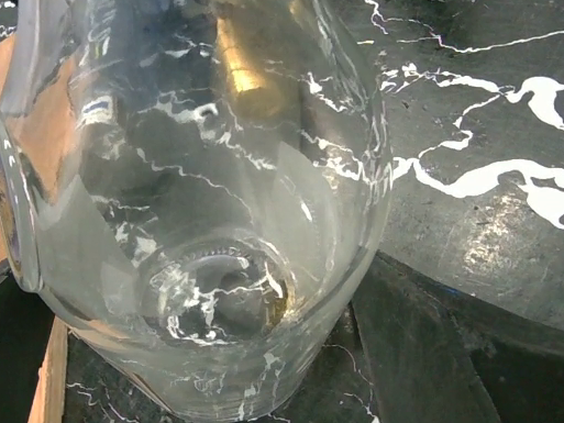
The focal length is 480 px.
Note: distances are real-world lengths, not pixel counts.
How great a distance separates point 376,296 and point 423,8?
190 millimetres

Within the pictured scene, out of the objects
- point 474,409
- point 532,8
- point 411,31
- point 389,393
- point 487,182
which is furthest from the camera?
point 411,31

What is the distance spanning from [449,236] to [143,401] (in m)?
0.168

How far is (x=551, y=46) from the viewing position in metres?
0.225

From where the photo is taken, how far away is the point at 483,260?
203 millimetres

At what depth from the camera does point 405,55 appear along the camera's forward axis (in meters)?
0.254

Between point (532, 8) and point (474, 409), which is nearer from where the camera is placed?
point (474, 409)

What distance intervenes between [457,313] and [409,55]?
18.9cm

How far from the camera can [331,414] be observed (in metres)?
0.203

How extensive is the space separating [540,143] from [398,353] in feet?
0.455

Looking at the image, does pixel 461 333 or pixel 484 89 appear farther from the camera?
pixel 484 89

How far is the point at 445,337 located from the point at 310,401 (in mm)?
129

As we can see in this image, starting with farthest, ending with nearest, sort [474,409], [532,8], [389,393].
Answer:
[532,8]
[389,393]
[474,409]

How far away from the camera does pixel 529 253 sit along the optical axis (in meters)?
0.198

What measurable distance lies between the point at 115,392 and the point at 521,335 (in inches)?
8.70

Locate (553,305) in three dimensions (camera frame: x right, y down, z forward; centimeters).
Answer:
(9.7, 3.4, 18.8)

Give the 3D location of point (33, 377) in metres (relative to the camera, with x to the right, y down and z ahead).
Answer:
(-0.065, 0.044, 0.117)

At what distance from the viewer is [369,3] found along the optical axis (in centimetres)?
27.6

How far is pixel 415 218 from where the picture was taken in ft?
0.723

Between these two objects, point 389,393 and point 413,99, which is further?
point 413,99

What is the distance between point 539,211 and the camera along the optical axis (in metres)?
0.202

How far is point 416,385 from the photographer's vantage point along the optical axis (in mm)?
107

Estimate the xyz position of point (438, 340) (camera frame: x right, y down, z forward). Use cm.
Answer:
(2.9, 2.5, 9.7)
